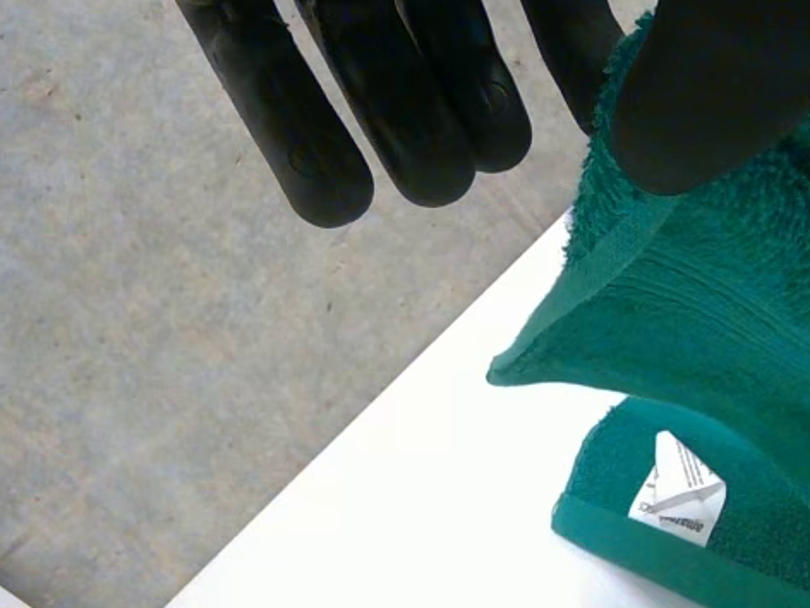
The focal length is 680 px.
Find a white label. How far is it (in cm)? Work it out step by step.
Position in the image: (678, 488)
Edges: (666, 529), (695, 456)
Size in pixels = sqrt((695 - 666)^2 + (529 - 456)^2) = 79 px
Actual size: about 3.5 cm
Depth = focal length * actual size / size in pixels = 680 * 3.5 / 79 = 30.1 cm
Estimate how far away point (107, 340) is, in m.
0.599
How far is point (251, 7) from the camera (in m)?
0.117
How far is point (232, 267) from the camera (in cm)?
62.8
